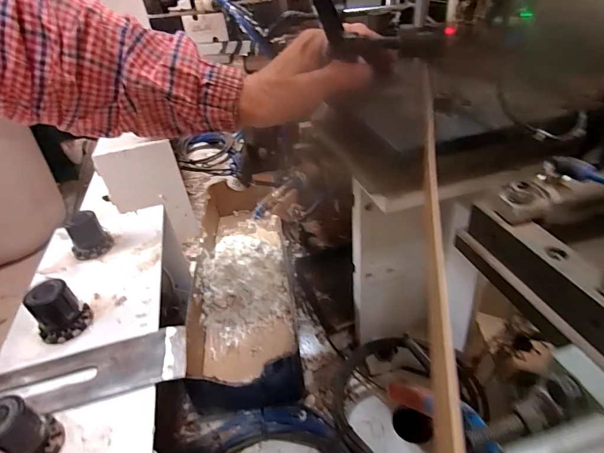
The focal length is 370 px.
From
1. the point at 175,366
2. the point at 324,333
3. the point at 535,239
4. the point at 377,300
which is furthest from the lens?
the point at 324,333

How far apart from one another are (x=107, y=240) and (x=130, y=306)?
100mm

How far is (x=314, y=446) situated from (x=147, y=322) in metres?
0.224

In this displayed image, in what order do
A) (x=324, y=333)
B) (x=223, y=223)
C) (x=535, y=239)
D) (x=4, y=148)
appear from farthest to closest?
(x=4, y=148)
(x=223, y=223)
(x=324, y=333)
(x=535, y=239)

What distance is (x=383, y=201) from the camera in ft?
0.959

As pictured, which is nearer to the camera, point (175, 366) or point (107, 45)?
point (175, 366)

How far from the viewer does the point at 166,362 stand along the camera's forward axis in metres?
0.261

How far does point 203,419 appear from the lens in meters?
0.425

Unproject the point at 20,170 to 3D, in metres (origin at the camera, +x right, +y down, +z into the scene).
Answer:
(-1.255, -0.249, 1.661)

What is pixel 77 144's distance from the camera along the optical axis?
78.90 inches

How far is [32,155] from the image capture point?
1.674m

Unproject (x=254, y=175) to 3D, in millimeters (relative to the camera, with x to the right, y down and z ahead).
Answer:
(-91, -96, 709)

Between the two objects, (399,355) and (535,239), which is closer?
(535,239)

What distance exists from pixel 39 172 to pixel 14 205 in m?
0.179

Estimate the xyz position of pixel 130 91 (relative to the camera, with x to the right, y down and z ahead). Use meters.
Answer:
(-0.139, -0.109, 0.302)

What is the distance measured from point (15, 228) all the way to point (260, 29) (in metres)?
1.694

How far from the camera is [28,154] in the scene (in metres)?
1.665

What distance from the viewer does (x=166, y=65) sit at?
0.305 metres

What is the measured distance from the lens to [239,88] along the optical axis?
32.8 centimetres

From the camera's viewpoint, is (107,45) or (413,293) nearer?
(107,45)

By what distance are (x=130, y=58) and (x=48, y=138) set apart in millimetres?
2049

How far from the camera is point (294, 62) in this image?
321mm

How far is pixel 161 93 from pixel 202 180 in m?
0.572
